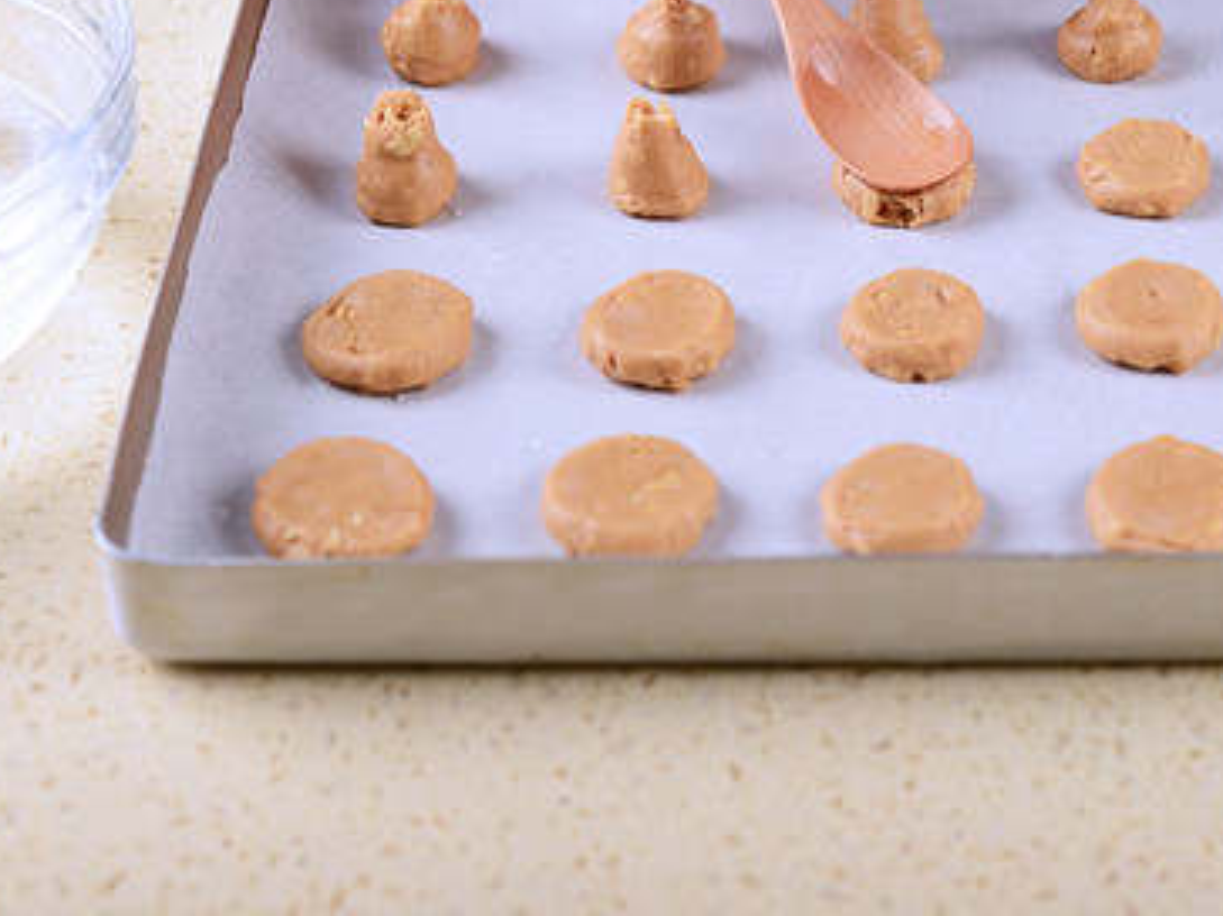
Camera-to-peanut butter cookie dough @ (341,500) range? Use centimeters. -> 59.5
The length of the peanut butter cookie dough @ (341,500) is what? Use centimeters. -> 3.3
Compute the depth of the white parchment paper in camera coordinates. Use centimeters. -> 67.3
